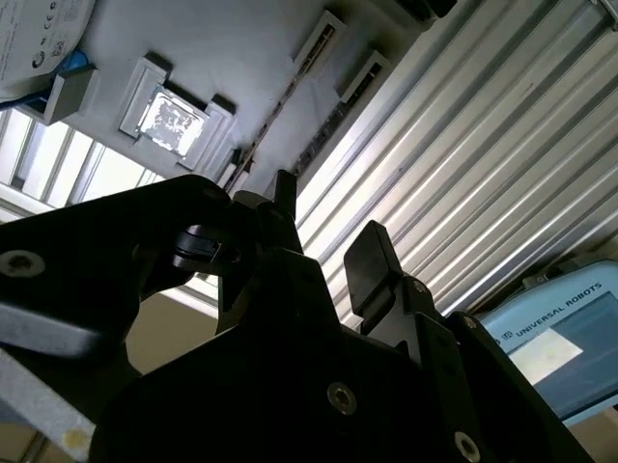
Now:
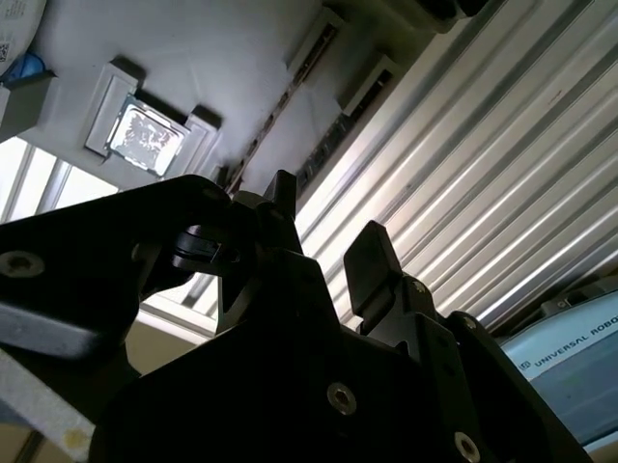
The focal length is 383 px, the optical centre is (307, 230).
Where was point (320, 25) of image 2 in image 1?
[321, 25]
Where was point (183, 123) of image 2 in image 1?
[204, 109]
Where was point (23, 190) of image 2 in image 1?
[63, 169]
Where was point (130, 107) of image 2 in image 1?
[159, 95]
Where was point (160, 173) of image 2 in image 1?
[183, 153]
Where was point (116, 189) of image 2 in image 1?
[141, 169]
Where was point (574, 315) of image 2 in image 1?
[551, 288]
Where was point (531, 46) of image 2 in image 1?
[505, 44]
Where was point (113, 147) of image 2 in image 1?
[143, 129]
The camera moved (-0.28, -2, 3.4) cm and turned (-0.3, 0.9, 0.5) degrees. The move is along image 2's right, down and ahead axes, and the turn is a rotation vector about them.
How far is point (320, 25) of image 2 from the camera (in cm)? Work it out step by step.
Match in image 1: (321, 25)
Lens distortion: small
With the camera's turn undone = (321, 25) rotated by (0.3, -0.9, -0.5) degrees = (313, 22)
Shift in x = 313 - 320 = -7 px, too small to triangulate
Depth ≈ 18.2 cm
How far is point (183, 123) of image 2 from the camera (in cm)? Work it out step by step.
Match in image 1: (204, 109)
Lens distortion: small
With the camera's turn undone = (204, 109) rotated by (0.3, -0.9, -0.5) degrees = (196, 107)
Shift in y = 107 - 123 = -16 px
Pixels from centre = 107 - 230 = -123 px
Depth = (focal length · move down - pixels from centre · move ahead) / shift = (383 · (-2) - (-123) · 3.4) / (-16) = (-766 - (-418.2)) / (-16) = -347.8 / (-16) = 21.7 cm
